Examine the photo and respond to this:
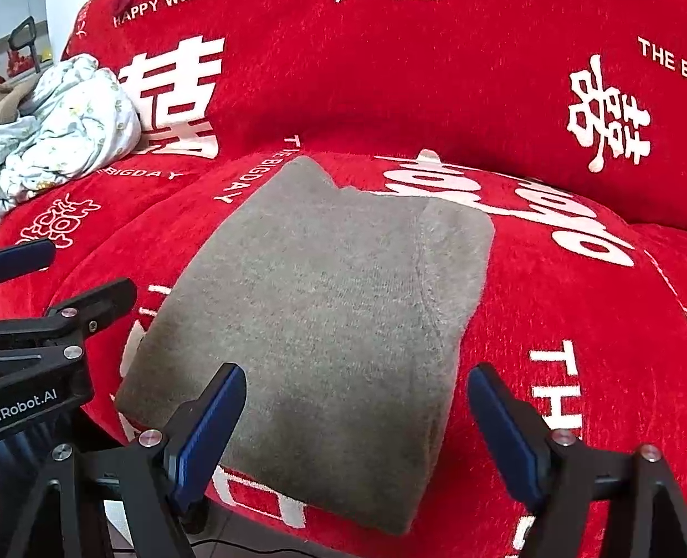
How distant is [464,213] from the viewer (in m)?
0.270

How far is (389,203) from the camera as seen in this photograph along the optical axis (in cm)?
29.4

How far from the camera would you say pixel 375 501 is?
5.86 inches

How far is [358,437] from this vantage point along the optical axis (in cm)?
16.4

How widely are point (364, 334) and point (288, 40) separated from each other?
586 millimetres

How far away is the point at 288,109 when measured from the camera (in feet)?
1.828

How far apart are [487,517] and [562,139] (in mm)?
535

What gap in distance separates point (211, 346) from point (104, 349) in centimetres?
16.7

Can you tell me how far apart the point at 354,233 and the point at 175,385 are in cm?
16.5

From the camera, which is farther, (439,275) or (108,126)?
(108,126)

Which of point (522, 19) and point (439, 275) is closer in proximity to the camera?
point (439, 275)

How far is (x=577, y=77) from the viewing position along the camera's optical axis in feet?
1.286

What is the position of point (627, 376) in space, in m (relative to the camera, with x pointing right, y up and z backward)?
(0.227, -0.079, -0.194)

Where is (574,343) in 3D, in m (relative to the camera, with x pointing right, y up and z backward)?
(0.184, -0.052, -0.224)

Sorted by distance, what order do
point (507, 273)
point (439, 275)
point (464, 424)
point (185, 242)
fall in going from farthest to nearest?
point (185, 242), point (507, 273), point (439, 275), point (464, 424)

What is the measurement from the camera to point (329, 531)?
203 millimetres

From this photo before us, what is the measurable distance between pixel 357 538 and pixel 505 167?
557 millimetres

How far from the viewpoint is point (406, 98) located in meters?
0.488

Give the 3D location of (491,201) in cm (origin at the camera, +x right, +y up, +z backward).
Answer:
(19.6, 10.3, -41.6)

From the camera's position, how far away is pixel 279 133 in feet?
1.991

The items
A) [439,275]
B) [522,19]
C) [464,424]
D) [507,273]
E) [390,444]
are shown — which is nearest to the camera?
[390,444]

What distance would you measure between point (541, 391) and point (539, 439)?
0.163 meters

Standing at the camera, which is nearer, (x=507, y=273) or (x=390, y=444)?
(x=390, y=444)
